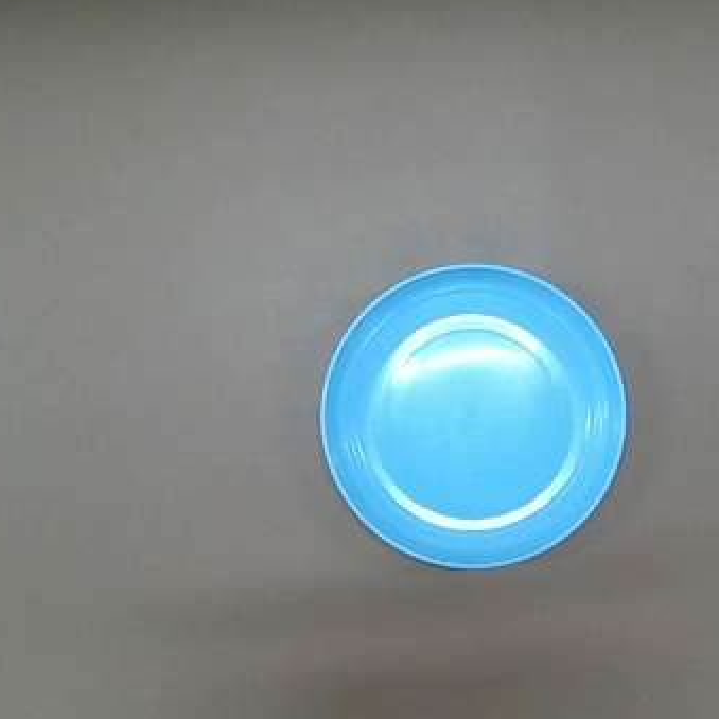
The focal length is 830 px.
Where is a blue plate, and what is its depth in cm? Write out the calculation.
Position in the image: (474, 408)
Edges: (321, 416), (624, 416)
Size in the image = 624 - 321 = 303 px
Actual size ≈ 19.8 cm
Distance from the camera = focal length · actual size / size in the image = 830 · 19.8 / 303 = 54.2 cm
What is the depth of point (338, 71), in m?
0.541
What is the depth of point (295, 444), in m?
0.559
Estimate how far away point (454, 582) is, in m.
0.564
